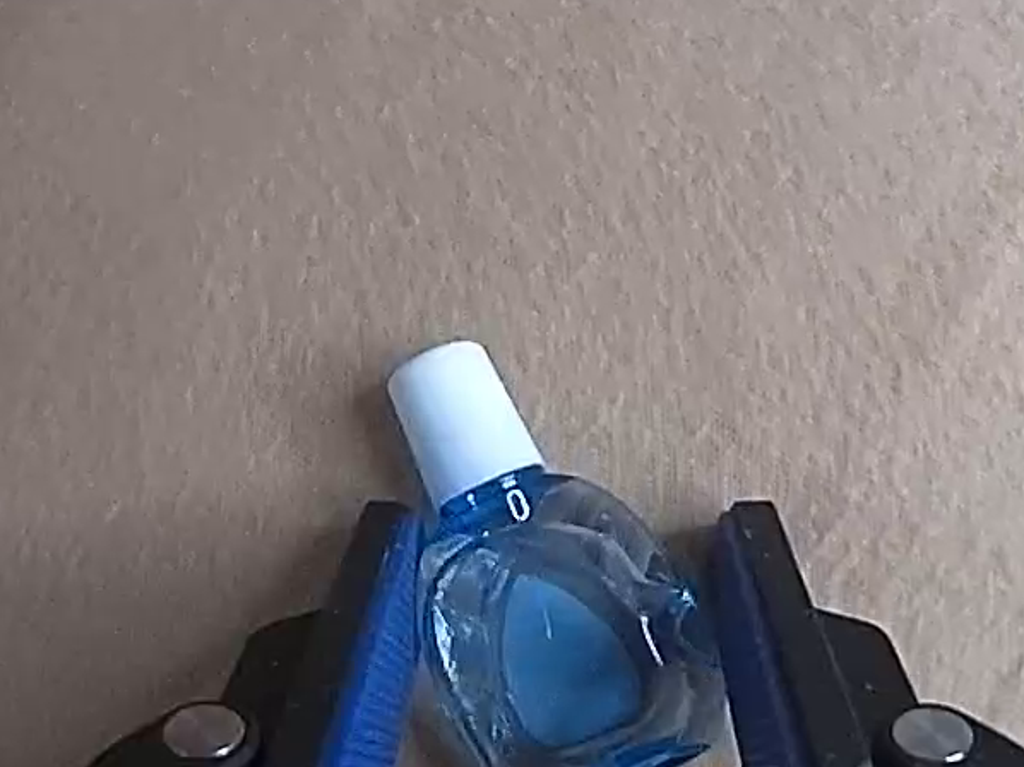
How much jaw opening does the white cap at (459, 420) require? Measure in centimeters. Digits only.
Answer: 1.3
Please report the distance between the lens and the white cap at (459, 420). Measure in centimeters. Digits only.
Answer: 12.3
